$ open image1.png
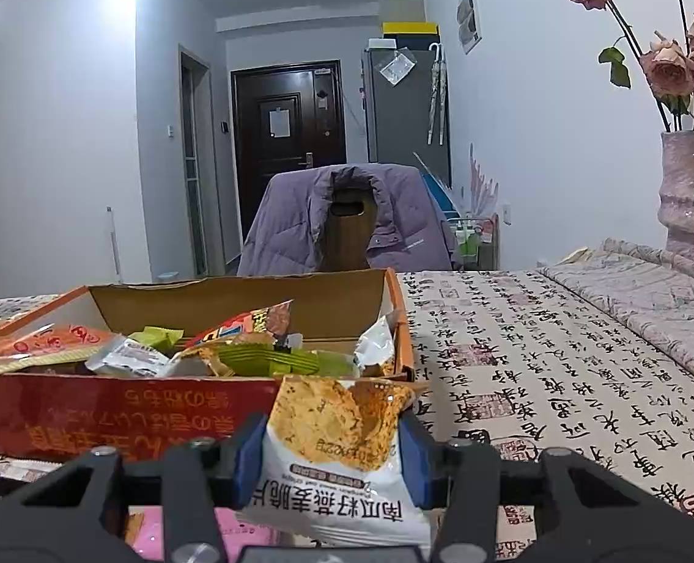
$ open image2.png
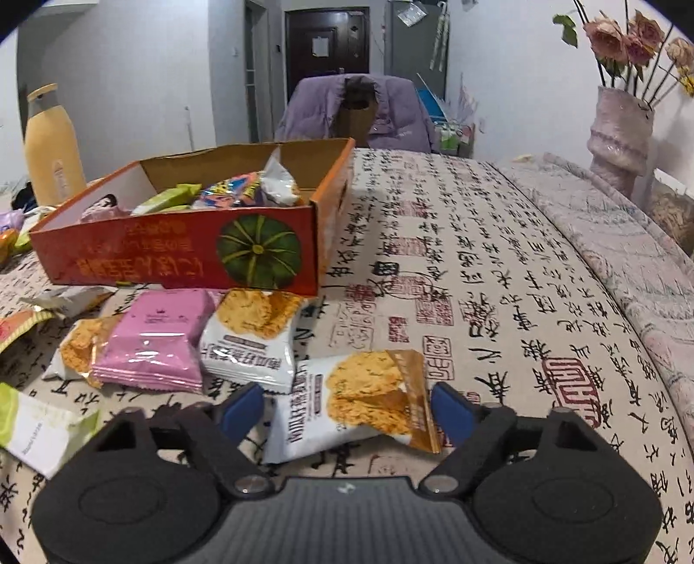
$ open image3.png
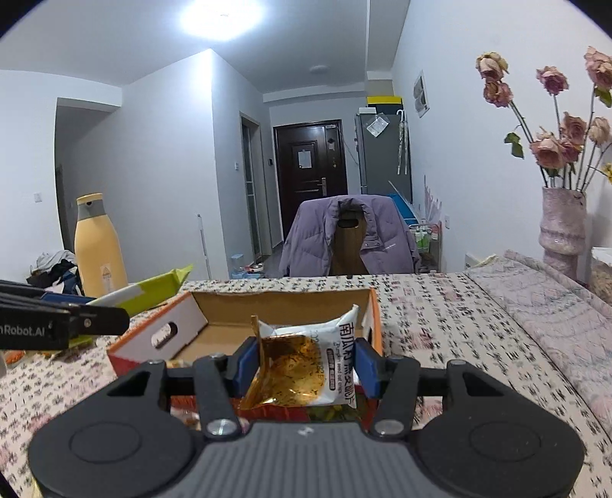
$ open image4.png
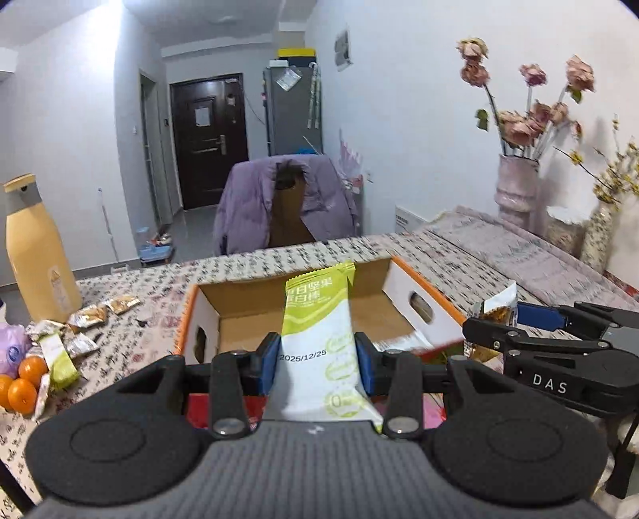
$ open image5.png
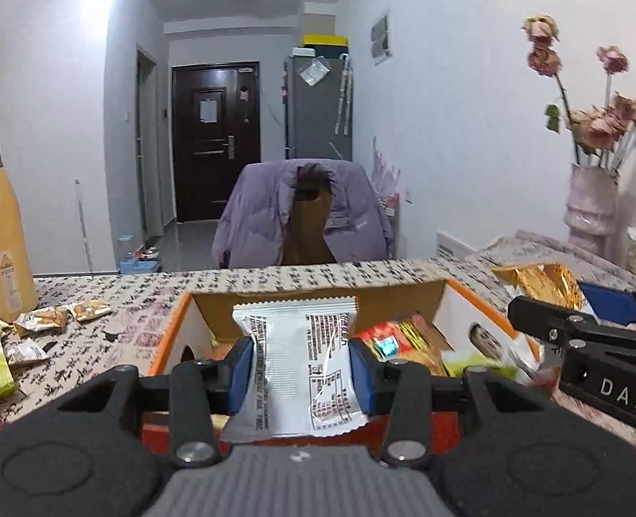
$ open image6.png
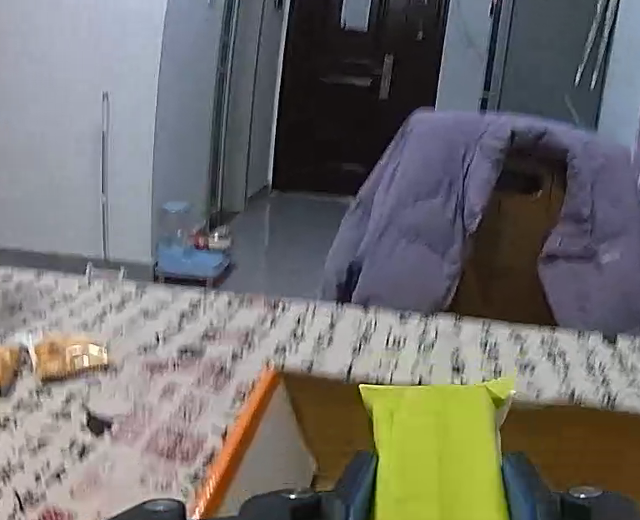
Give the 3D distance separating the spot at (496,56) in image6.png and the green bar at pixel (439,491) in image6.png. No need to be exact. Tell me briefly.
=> Somewhere around 3.0 m.
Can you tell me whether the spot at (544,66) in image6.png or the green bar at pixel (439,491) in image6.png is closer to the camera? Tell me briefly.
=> The nearer one is the green bar at pixel (439,491) in image6.png.
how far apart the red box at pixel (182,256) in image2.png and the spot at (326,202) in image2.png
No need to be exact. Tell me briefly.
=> The distance is about 0.1 m.
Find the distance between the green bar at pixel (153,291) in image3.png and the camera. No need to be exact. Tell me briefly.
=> It's 0.2 m away.
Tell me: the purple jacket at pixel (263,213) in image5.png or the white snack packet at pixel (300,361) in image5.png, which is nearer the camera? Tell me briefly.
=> The nearer one is the white snack packet.
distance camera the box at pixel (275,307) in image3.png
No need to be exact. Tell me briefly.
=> About 0.5 m.
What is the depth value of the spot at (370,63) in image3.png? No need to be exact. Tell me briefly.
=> I'd estimate 2.7 m.
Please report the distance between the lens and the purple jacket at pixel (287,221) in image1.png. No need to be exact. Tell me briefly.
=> Its depth is about 1.2 m.
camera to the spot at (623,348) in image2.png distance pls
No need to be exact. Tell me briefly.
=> Close to 0.2 m.
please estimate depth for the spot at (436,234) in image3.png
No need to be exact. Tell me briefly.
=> It's about 1.9 m away.
